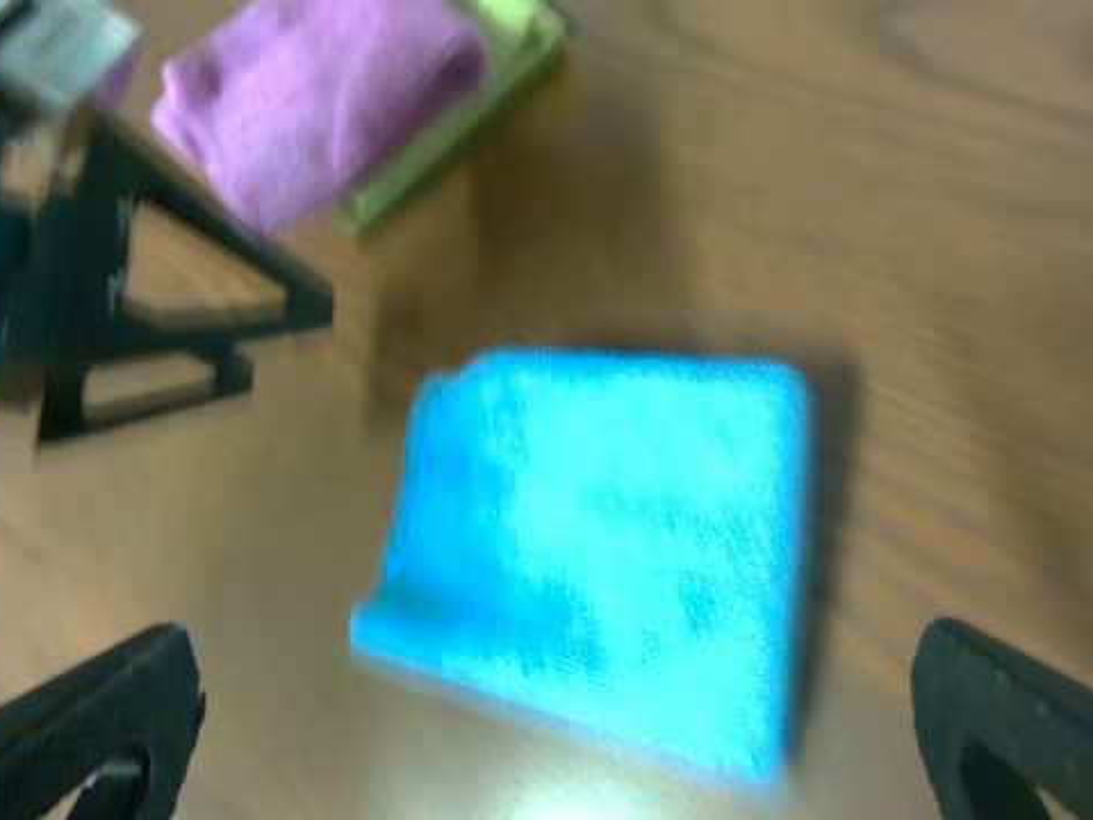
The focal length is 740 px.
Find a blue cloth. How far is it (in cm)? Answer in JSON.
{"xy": [588, 591], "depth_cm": 24.4}
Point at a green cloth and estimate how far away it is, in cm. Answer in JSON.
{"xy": [372, 203], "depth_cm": 38.7}
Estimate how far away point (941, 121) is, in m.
0.285
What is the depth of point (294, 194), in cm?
36.0
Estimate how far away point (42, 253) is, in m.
0.181
